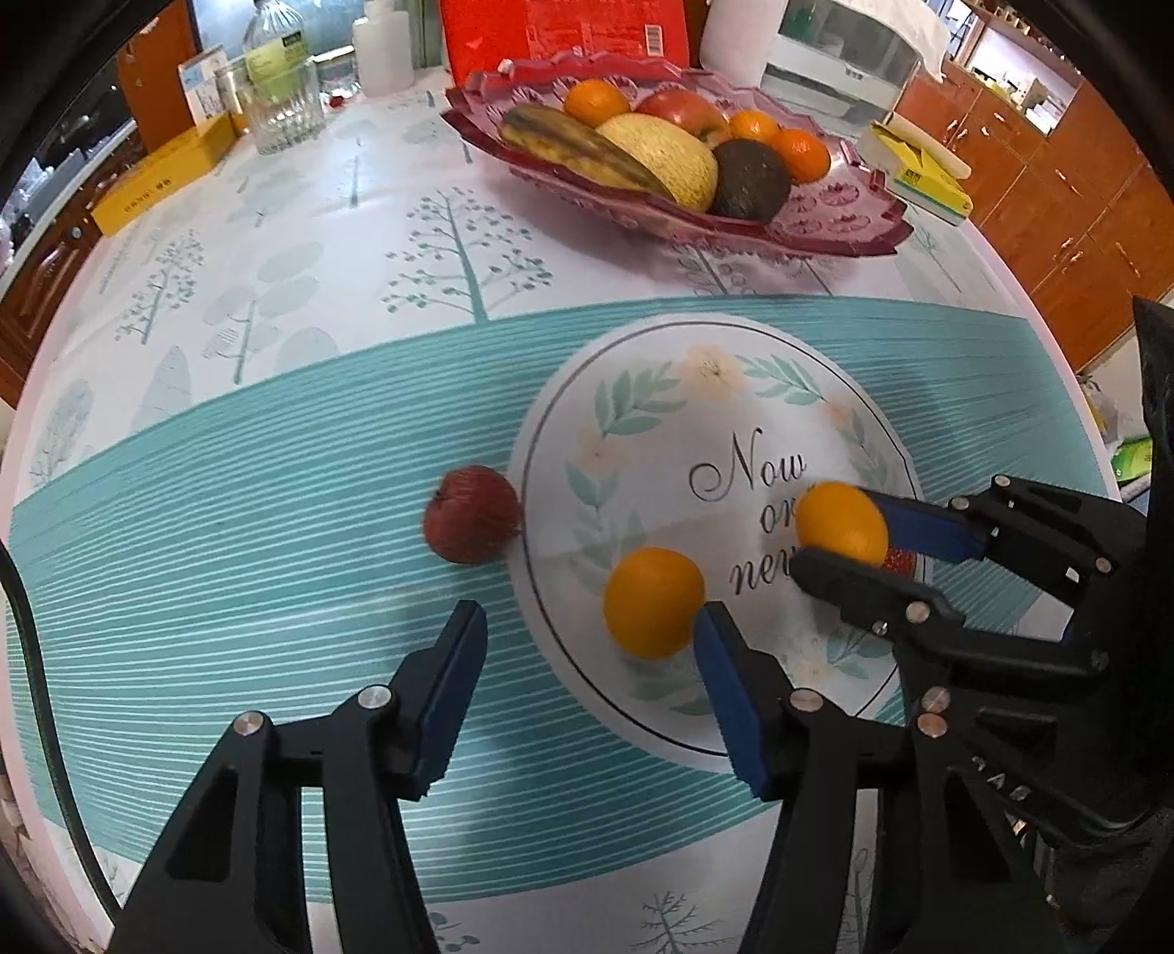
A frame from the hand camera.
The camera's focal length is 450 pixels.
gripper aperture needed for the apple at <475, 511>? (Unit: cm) around 3 cm
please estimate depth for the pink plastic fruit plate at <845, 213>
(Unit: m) around 0.20 m
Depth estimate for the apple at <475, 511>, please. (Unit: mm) around 132 mm
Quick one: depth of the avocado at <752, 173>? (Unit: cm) around 19 cm
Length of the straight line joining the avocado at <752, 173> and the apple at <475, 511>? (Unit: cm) around 23 cm
